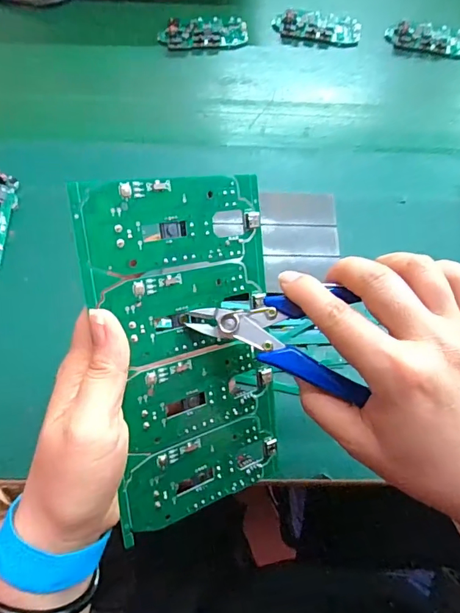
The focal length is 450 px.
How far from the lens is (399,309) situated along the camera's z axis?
0.667 ft

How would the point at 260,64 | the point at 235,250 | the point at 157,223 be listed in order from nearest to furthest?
the point at 157,223, the point at 235,250, the point at 260,64

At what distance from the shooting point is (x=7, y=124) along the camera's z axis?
16.90 inches

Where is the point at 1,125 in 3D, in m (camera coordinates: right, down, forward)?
(-0.218, -0.173, 0.428)

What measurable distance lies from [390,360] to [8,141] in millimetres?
392

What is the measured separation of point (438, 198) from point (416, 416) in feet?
0.963

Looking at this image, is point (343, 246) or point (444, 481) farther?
point (343, 246)

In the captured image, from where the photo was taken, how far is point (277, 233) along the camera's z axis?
0.386 m

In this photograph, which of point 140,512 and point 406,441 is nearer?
point 406,441

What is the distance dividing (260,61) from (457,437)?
0.436 metres

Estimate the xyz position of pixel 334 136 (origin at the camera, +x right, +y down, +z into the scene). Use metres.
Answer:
(0.105, -0.171, 0.452)

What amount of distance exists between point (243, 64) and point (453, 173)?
0.801 feet

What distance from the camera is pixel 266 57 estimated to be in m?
0.486

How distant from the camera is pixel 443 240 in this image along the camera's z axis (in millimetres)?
404

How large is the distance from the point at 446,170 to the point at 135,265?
13.73 inches

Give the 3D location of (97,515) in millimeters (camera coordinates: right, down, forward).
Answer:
(-62, 99, 213)

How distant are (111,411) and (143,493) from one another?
0.068 metres

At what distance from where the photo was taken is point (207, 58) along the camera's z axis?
0.483m

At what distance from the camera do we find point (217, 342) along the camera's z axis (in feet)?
0.846

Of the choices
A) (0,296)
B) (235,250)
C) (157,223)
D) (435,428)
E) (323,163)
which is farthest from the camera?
(323,163)

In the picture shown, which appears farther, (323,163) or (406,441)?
(323,163)

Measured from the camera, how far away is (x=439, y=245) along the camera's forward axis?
40.2 cm

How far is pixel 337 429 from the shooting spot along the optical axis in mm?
227
